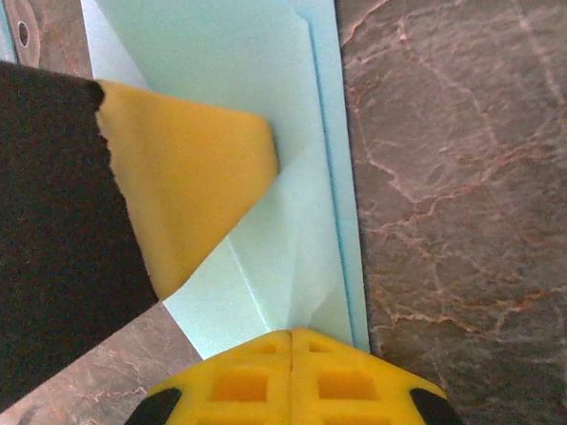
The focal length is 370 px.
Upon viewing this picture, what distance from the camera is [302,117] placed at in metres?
0.080

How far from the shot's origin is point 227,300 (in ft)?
0.354

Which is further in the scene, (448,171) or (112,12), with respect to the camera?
(112,12)

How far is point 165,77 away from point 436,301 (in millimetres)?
91

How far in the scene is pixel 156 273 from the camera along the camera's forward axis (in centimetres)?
6.1

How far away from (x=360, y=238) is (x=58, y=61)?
0.138 meters

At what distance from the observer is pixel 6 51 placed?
6.34 inches

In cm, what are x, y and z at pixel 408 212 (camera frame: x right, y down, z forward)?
(2.4, 0.0, 7.1)

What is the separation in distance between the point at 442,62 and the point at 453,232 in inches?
1.17

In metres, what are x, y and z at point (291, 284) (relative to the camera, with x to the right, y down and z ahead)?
(0.002, 0.018, 0.092)

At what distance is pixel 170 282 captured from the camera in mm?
62

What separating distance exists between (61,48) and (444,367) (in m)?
0.163

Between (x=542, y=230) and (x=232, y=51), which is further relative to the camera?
(x=232, y=51)

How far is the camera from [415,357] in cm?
7.6

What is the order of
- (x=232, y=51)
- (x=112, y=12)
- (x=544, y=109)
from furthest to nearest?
(x=112, y=12) → (x=232, y=51) → (x=544, y=109)

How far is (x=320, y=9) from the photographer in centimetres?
7.3

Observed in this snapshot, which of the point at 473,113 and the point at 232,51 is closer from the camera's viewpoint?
the point at 473,113

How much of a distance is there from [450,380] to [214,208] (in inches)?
2.23

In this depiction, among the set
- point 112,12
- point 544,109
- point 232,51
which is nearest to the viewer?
point 544,109

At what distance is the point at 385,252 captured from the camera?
2.98 inches

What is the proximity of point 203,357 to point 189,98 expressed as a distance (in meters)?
0.080

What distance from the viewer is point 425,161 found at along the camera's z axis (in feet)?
0.221

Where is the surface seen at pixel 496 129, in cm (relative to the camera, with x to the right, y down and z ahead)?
(3.5, -1.4, 5.9)
